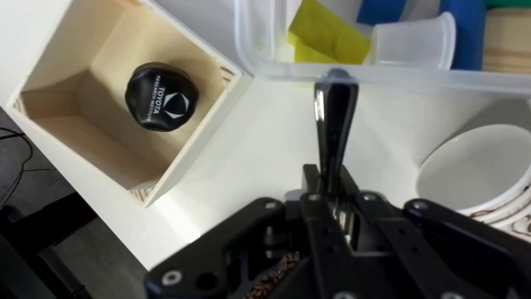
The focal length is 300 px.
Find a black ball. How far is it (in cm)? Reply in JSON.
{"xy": [161, 97], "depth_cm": 23.4}
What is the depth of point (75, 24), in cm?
23.1
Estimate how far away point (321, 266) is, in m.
0.08
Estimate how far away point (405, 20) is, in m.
0.26
